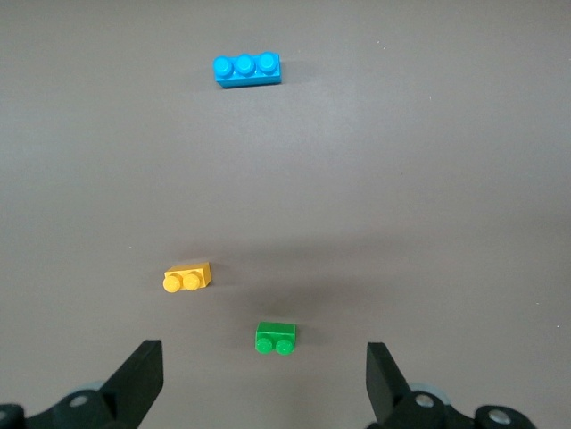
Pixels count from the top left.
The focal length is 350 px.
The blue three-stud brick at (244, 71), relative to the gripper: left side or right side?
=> Left.
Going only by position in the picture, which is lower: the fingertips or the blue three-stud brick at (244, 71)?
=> The fingertips.
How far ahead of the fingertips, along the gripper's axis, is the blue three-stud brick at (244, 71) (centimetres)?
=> 34.1 cm.
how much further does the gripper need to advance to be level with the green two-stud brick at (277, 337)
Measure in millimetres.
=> 368 mm.
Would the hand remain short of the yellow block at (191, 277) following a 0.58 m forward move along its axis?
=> Nope.
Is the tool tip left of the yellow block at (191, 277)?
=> Nope.
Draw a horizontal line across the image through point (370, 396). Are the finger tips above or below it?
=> Above.
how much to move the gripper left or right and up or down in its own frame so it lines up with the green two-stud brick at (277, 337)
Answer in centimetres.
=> Left by 0.8 cm, then down by 15.8 cm.
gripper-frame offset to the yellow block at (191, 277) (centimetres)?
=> Left by 13.7 cm, then down by 5.9 cm, then forward by 35.5 cm.
